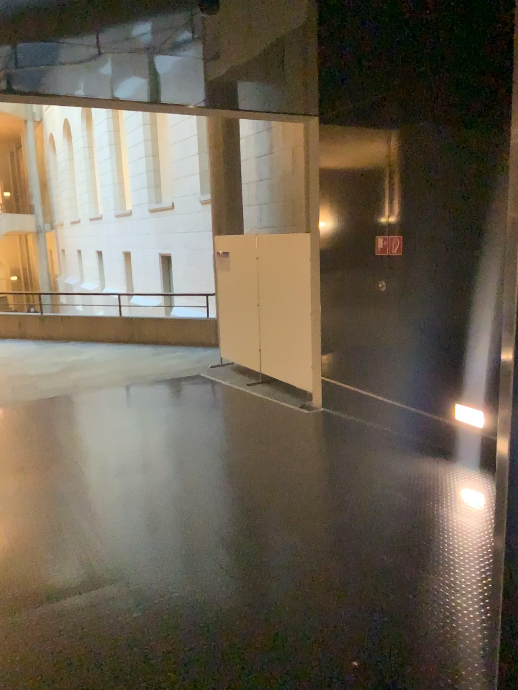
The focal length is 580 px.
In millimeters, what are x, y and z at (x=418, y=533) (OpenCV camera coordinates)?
(843, 1033, 3025)

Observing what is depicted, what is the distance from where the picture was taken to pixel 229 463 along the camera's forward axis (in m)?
4.27

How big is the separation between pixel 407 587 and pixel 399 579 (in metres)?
0.07

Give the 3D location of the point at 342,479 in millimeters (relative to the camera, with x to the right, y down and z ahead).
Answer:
(572, 962, 3883)

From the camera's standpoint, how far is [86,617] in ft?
8.27

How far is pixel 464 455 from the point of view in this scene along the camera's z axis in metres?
4.19

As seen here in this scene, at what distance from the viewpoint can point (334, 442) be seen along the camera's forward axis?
466 cm

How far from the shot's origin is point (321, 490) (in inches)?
146

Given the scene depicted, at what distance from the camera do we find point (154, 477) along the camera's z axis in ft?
13.4

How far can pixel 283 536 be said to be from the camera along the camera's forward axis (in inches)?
123

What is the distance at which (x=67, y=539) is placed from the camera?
3.25 metres

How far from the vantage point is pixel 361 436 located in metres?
4.77

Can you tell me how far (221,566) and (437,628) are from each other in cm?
107

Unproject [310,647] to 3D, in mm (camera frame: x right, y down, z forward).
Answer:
(202, 1196, 2221)

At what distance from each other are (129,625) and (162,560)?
0.55 meters

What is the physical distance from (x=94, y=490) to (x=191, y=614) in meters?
1.64
